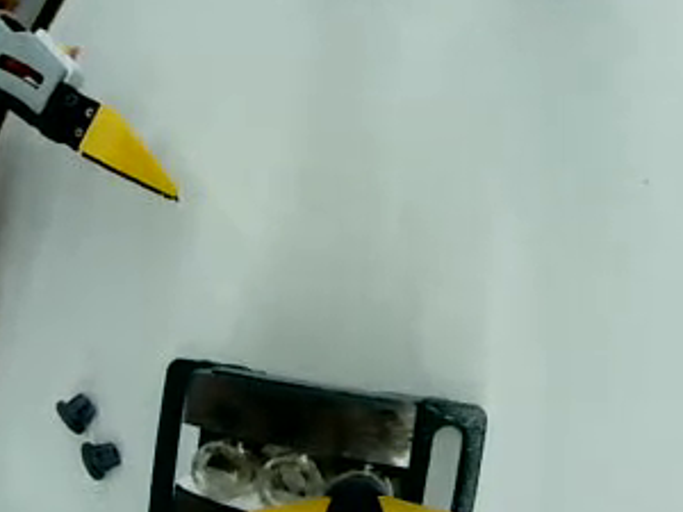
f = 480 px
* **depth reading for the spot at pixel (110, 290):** 219 mm
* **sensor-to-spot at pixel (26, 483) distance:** 197 mm
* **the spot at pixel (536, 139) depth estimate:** 212 mm
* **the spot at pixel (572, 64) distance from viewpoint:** 221 mm
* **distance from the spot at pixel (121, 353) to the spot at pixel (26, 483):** 100 mm
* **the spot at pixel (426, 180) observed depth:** 213 mm
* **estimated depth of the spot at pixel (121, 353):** 209 mm
